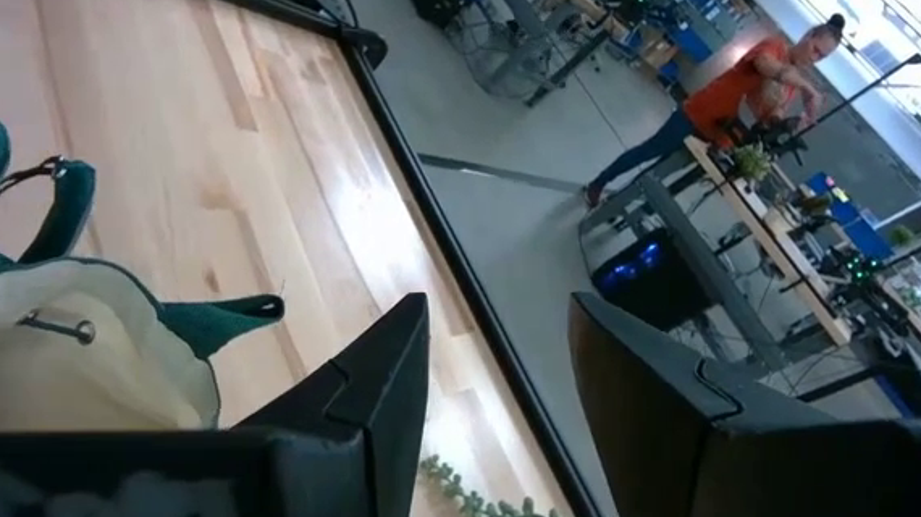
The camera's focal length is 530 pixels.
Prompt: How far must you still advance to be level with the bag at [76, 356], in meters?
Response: 0.088 meters.

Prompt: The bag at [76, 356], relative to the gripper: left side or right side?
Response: Left.

